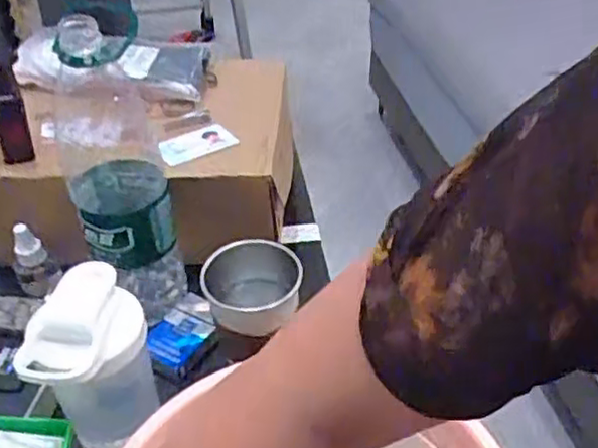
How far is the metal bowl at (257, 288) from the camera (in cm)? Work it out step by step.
Endpoints: (199, 281), (302, 281)
Actual size: about 8.9 cm
Apparent size = 302 - 199 = 103 px
Focal length: about 680 px
Depth = focal length * actual size / apparent size = 680 * 8.9 / 103 = 58.8 cm
